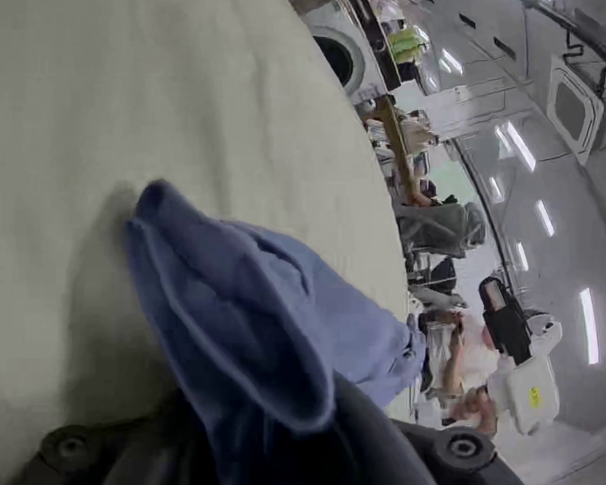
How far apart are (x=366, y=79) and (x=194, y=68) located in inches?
52.91

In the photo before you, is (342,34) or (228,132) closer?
(228,132)

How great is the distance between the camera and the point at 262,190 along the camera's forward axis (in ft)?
0.655

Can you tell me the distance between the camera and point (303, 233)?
9.97 inches

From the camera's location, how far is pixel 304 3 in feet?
2.726

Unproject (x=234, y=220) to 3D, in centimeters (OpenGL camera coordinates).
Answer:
(-4.4, 1.4, -16.4)

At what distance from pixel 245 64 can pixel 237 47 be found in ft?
0.069

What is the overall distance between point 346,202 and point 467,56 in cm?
801.2

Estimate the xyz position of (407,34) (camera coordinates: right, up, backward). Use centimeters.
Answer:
(54.9, 98.1, -95.8)

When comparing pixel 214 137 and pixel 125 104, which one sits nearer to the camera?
pixel 125 104

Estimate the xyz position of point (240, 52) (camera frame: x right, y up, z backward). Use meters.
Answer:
(-0.057, 0.191, -0.215)

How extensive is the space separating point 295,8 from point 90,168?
125.6 cm

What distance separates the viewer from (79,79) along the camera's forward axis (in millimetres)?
71

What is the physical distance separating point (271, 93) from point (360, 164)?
0.488 m

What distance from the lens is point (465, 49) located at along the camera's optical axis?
5014 millimetres

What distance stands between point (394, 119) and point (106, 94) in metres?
1.623

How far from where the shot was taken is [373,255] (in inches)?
21.94

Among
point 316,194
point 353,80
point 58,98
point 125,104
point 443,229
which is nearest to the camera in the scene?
point 58,98

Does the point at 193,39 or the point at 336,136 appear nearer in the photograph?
the point at 193,39

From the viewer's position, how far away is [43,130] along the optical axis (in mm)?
59

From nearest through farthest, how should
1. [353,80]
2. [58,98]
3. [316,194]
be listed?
[58,98]
[316,194]
[353,80]

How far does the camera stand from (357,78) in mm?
1189

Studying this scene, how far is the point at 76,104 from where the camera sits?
7.2 cm
